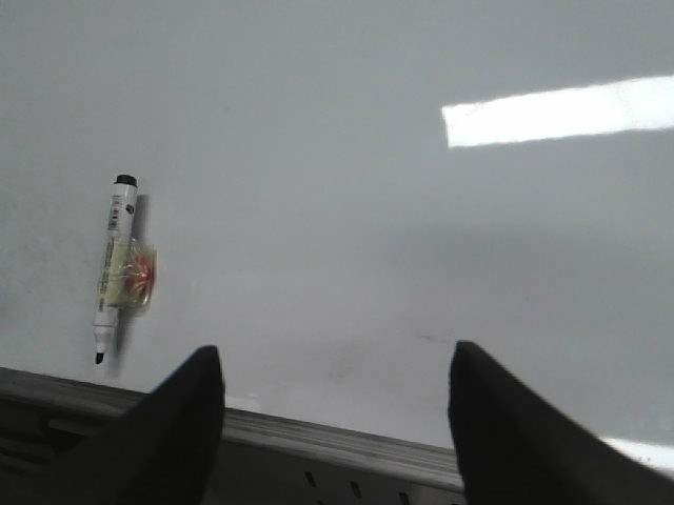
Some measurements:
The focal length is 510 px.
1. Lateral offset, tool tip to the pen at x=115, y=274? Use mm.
154 to the left
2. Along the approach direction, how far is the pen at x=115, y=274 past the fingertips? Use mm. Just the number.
232
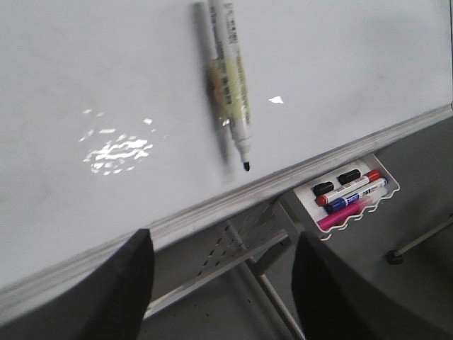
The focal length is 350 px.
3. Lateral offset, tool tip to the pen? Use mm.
6 to the right
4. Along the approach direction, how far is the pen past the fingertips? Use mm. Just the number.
151
